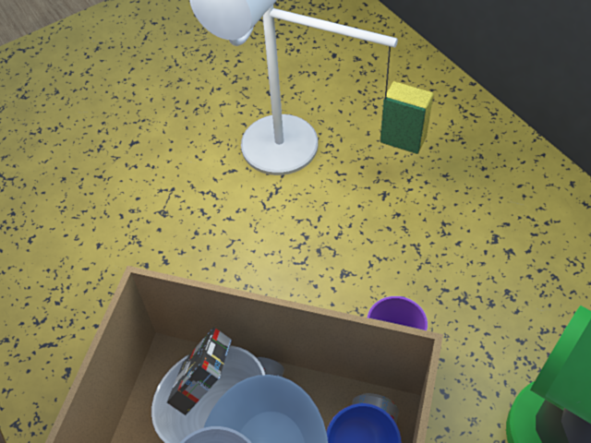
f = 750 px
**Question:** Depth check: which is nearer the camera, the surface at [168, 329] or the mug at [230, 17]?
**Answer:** mug at [230, 17]

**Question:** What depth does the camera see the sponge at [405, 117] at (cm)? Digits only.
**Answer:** 109

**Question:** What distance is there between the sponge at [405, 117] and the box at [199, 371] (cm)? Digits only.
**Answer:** 48

